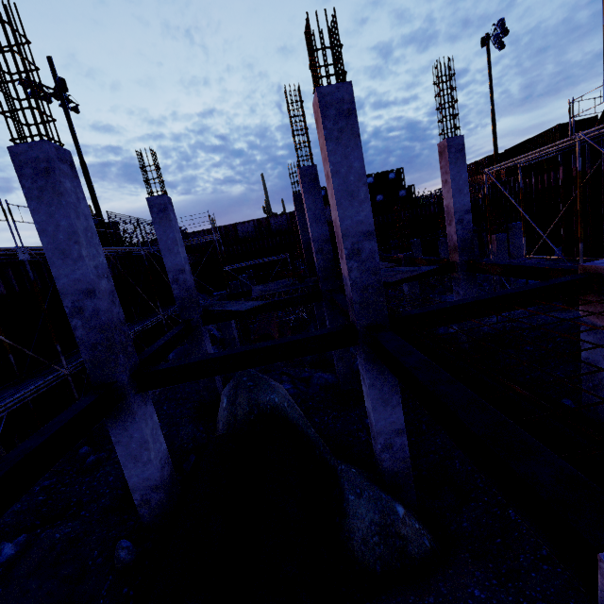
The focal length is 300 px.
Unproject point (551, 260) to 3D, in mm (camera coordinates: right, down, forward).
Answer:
(9589, -1577, 11602)

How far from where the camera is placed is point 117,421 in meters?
5.70

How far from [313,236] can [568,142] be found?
7.95 metres

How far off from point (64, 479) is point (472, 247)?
14568 millimetres

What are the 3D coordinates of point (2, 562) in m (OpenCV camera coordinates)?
(-5.78, 5.02, 5.83)

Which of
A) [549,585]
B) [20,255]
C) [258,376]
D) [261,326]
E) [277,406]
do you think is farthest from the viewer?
[261,326]

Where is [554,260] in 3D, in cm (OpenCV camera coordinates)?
(969, -161, 1159)

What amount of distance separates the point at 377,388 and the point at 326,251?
5.64 metres

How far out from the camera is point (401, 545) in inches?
224

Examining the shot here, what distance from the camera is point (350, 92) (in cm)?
497

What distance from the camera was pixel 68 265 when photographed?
514 cm

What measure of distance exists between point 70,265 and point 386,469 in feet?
23.4

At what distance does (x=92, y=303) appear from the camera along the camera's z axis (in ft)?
17.3

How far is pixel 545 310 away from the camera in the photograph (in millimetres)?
12406

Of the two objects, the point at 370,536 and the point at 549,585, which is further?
the point at 370,536

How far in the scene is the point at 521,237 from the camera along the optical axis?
21.1 meters

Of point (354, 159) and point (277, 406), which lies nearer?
point (354, 159)

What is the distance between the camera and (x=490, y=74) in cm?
2430

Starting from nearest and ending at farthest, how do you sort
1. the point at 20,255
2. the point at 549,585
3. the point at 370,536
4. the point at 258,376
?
the point at 549,585 < the point at 370,536 < the point at 258,376 < the point at 20,255

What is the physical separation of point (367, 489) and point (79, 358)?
10849mm

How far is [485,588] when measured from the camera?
480 cm

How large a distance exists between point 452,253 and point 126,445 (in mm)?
11281
